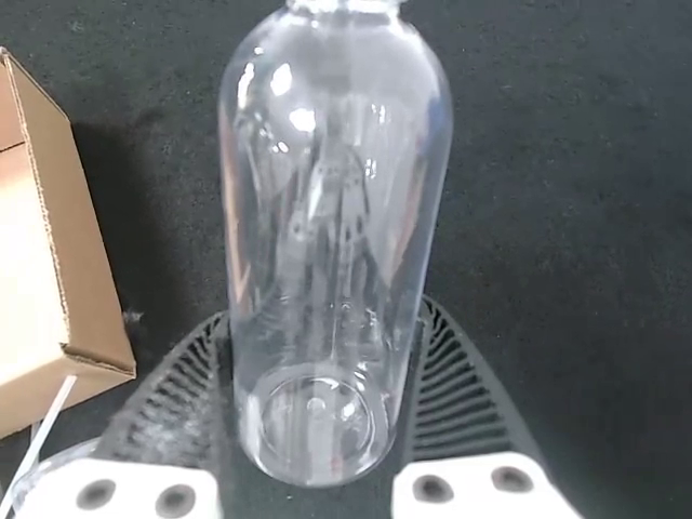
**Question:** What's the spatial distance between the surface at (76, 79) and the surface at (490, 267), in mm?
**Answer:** 259 millimeters

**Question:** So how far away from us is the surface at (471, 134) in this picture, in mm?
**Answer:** 250 millimeters

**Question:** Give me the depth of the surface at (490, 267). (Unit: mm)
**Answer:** 223 millimeters

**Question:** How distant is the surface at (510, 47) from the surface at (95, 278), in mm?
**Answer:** 242 millimeters

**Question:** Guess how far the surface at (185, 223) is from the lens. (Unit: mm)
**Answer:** 248 millimeters

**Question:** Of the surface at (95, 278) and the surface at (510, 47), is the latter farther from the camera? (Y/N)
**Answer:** Y

